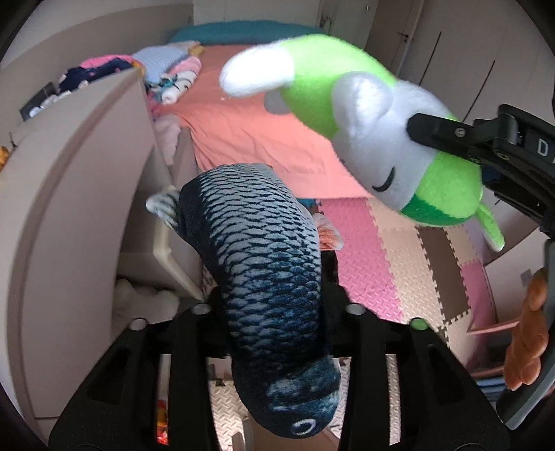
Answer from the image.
pixel (430, 199) z-depth (inches):
4
pixel (141, 256) range from camera (inches):
16
true distance pixel (301, 274) to pixel (142, 256) (inches):
18
pixel (301, 274) camera range (inches):
3
true distance pixel (304, 235) to pixel (430, 199) (inches):
3
pixel (304, 235) distance from viewpoint (inches):
4
pixel (142, 256)/pixel (178, 347) farther from lens:
pixel (142, 256)
lens-to-pixel (321, 151) distance (inches):
32
